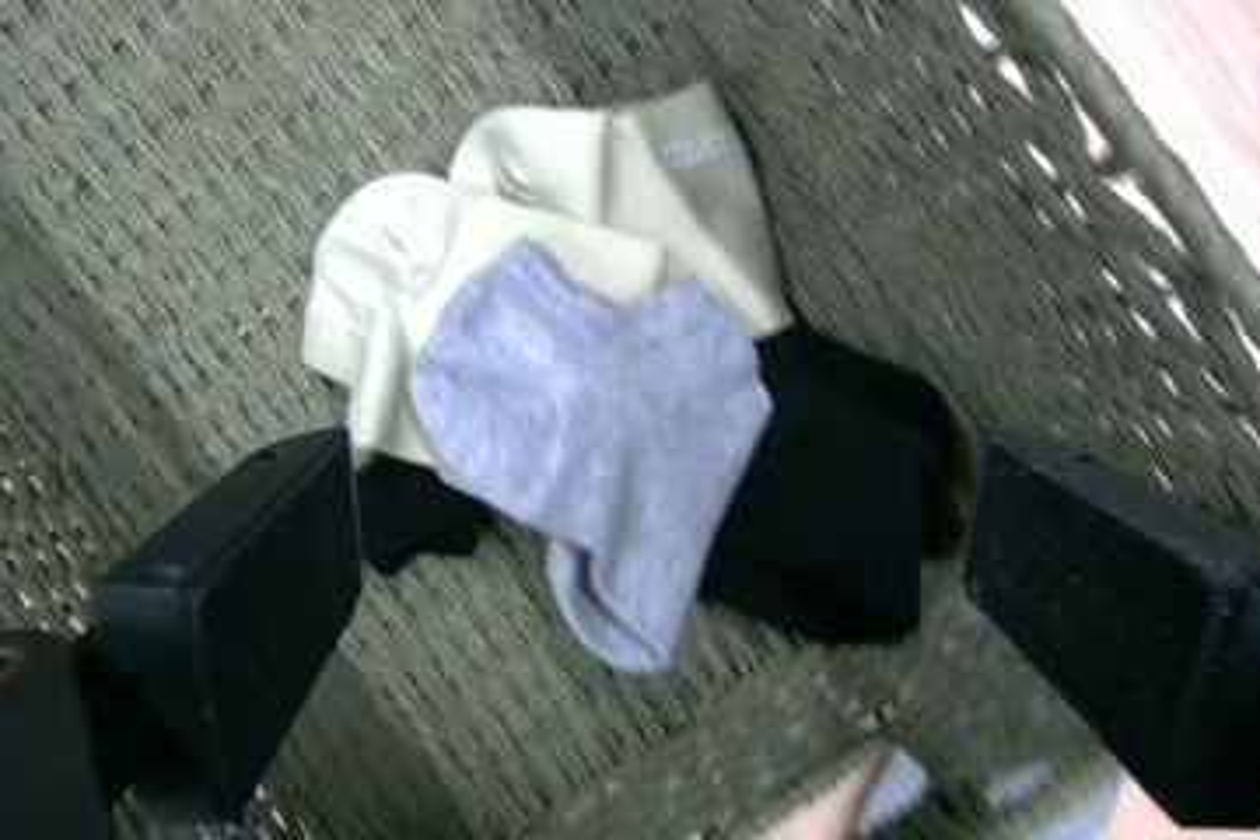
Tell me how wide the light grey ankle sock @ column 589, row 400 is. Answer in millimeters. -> Probably around 78 mm.
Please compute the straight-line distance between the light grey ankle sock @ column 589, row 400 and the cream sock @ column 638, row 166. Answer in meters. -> 0.075 m or so.
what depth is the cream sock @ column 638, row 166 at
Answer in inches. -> Close to 8.7 in.
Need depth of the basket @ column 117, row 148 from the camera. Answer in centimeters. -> About 24.6 cm.
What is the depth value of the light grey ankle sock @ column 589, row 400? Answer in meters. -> Roughly 0.197 m.
